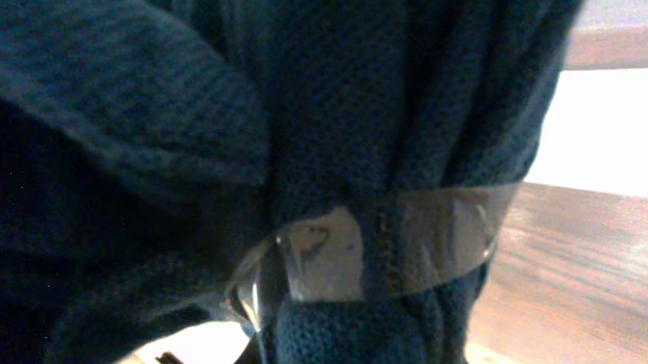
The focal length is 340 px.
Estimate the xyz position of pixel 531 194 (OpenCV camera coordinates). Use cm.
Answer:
(14.7, 0.9, 23.6)

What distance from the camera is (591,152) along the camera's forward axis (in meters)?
0.215

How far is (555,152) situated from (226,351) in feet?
1.448

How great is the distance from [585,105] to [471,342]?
0.633 feet

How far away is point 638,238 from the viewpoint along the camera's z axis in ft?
0.678

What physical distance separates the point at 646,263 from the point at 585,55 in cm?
13.5

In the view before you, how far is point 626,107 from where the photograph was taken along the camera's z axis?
20.4cm

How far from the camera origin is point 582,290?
0.737 feet

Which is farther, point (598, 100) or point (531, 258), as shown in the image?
point (531, 258)

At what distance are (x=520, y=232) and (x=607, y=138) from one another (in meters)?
0.080

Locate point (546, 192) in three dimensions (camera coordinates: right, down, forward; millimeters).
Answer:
(154, 7, 231)

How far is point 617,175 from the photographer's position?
0.686 ft

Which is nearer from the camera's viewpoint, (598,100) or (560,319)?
(598,100)

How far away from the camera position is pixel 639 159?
0.203 m

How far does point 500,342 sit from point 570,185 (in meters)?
0.129

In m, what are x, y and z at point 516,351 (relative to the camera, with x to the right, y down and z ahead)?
(0.144, 0.127, 0.251)

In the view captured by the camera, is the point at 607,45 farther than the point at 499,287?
No

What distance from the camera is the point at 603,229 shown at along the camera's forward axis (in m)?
0.216

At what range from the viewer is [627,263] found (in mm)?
211

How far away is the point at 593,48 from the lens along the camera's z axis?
0.688 feet

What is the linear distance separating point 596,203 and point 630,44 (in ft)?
0.320
